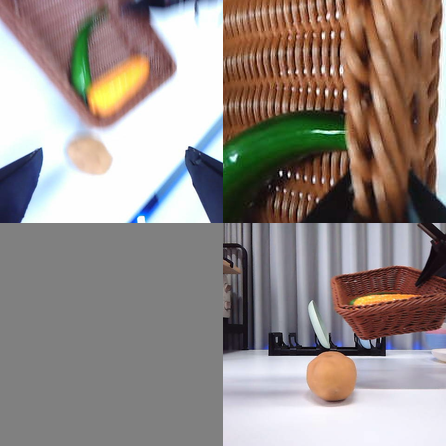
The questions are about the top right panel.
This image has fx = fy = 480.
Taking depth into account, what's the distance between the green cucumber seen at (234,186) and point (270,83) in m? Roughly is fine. 0.05
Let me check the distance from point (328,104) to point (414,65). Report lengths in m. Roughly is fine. 0.08
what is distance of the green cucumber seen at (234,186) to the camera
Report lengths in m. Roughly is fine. 0.19
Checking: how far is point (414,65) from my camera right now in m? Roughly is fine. 0.11
